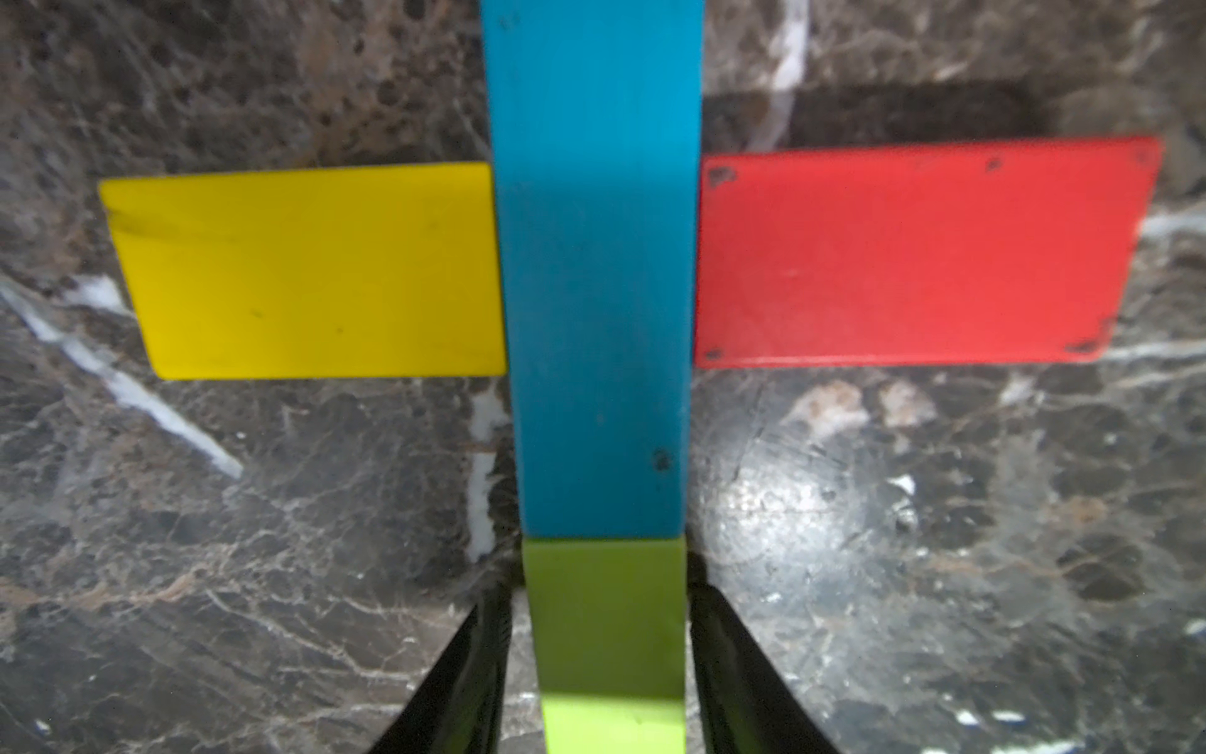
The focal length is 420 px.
**Question:** Which is closer to the camera if you compare the red block near (952,252) and the marble near (952,553)?
**Answer:** The red block

**Question:** The yellow block near (295,273) — real length?
**Answer:** 2.4 in

**Question:** Compute the depth of the yellow block near (295,273) in camera coordinates.
**Answer:** 2.6 in

**Question:** Distance from the marble near (952,553) to the red block near (952,252)?
**Answer:** 2.6 in

